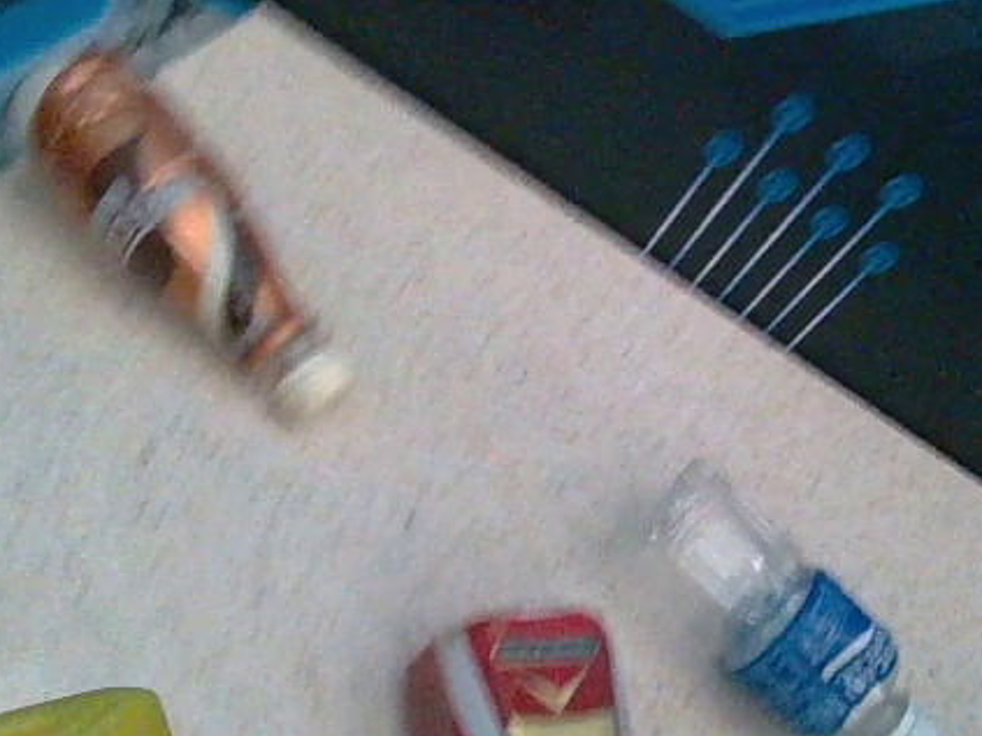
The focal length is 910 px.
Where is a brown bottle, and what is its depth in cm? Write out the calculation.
Pixel: (154, 198)
Edges: (42, 70), (333, 399)
Size in the image = sqrt((333 - 42)**2 + (399 - 70)**2) = 439 px
Physical size ~ 16.5 cm
Depth = focal length * physical size / size in the image = 910 * 16.5 / 439 = 34.2 cm
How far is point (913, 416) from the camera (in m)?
0.584
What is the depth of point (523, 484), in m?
0.416
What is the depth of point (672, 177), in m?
0.521
